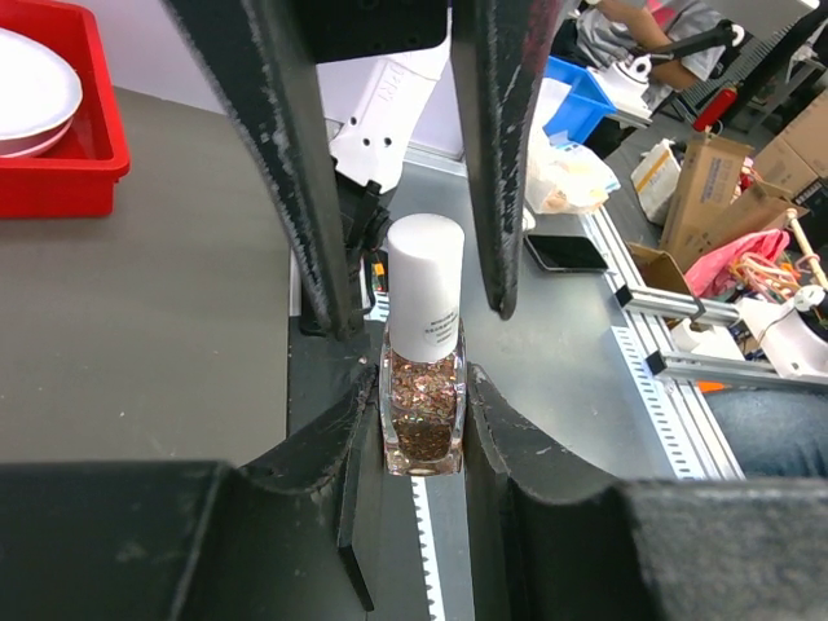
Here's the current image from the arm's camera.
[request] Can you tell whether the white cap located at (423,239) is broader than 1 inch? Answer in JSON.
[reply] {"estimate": false}
